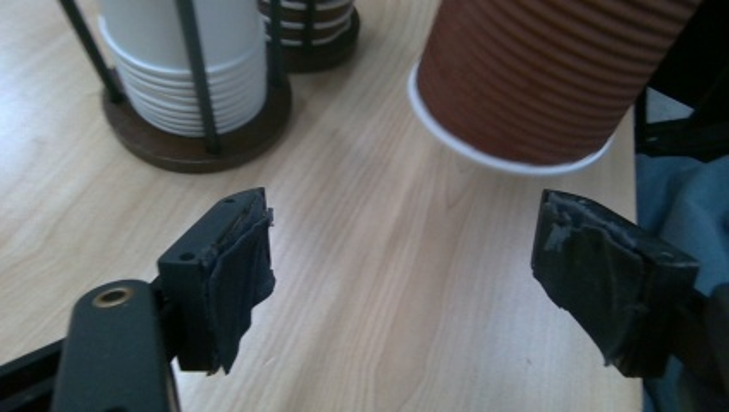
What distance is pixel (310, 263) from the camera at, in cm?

approximately 19.6 centimetres

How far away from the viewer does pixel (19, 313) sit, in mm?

approximately 159 millimetres

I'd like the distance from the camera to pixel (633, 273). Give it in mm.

approximately 67 millimetres

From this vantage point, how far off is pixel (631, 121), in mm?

approximately 315 millimetres

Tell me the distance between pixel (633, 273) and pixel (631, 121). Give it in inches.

approximately 12.5 inches

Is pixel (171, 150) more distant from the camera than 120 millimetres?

yes

